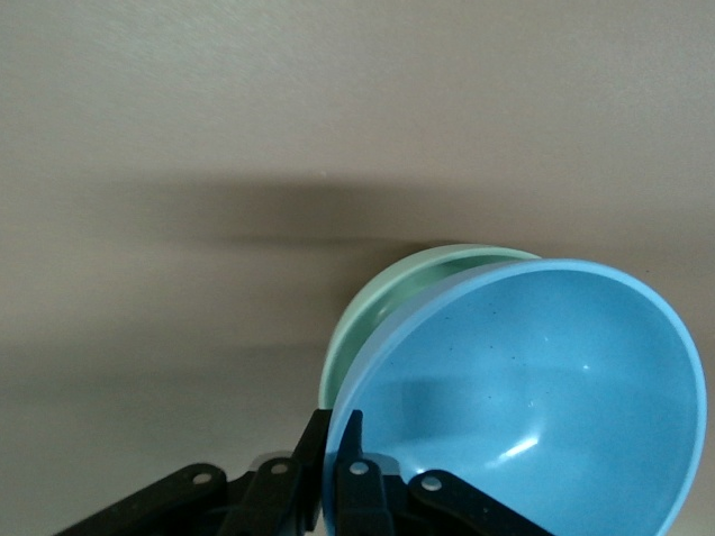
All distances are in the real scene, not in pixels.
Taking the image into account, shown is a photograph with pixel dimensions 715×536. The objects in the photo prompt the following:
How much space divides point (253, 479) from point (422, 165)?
0.513ft

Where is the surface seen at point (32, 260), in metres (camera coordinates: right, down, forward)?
(-0.145, -0.003, 0.194)

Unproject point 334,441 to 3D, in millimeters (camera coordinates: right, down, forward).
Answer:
(-7, 51, 128)

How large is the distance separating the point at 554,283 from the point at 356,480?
92 mm

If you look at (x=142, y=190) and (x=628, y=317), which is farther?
(x=142, y=190)

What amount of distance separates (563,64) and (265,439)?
0.252 metres

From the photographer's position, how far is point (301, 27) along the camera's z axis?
18.3cm

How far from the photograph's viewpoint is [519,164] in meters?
0.221

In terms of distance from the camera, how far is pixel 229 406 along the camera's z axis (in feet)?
0.780

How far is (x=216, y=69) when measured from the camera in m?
0.182

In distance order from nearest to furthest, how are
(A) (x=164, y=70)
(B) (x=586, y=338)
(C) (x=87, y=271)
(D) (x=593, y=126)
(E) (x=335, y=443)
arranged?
(E) (x=335, y=443) < (B) (x=586, y=338) < (A) (x=164, y=70) < (C) (x=87, y=271) < (D) (x=593, y=126)

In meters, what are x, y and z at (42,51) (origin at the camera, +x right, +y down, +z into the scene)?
(-0.122, -0.084, 0.169)

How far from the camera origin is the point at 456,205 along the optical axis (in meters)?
0.223

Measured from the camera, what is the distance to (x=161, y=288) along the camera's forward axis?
209 millimetres

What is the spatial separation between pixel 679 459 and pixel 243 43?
22.2cm

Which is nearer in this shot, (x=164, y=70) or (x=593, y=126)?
(x=164, y=70)

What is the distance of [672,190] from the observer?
243 mm

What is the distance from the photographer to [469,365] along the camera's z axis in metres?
0.172

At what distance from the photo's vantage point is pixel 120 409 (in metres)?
0.226

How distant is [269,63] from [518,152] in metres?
0.127

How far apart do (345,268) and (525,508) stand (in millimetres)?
130

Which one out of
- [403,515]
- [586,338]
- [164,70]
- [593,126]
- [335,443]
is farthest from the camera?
[593,126]

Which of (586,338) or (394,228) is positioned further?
(394,228)
